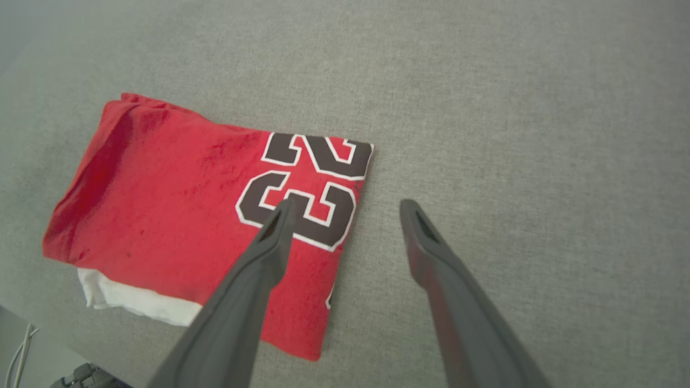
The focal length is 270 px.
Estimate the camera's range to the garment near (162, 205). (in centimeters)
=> From the viewpoint of this photo, the garment near (162, 205) is 19cm away.
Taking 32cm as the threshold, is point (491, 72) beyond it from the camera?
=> no
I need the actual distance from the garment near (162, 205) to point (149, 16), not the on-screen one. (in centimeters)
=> Measured in 3D, the distance from the garment near (162, 205) to point (149, 16) is 33cm.
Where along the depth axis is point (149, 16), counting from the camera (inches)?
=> From the viewpoint of this photo, point (149, 16) is 14in away.
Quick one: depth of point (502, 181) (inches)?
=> Seen from the camera, point (502, 181) lies at a depth of 7in.
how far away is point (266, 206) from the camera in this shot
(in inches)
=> Relative to the camera, point (266, 206) sits at a depth of 7in.
